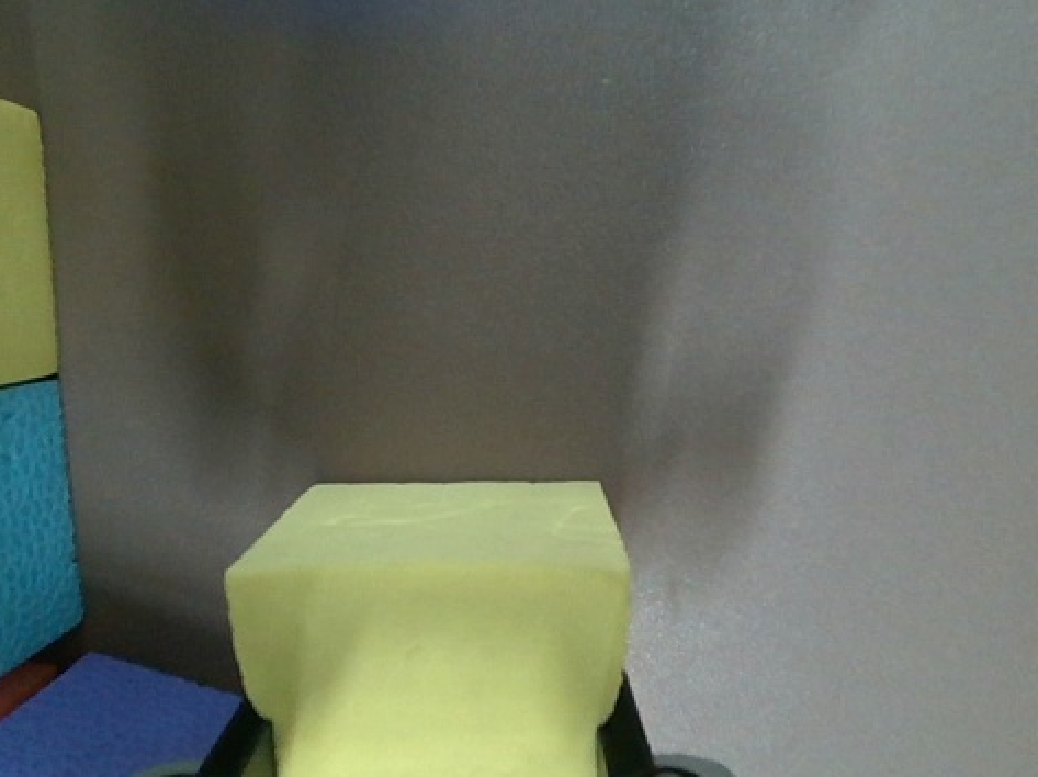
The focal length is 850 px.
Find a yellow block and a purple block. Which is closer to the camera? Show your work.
Yellow block: pixel (433, 631), depth: about 13.0 cm
Purple block: pixel (115, 718), depth: about 17.5 cm
Comparison: 13.0 < 17.5
Closer: yellow block
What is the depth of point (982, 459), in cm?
18.2
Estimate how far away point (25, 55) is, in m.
0.185
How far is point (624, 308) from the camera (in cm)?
18.2
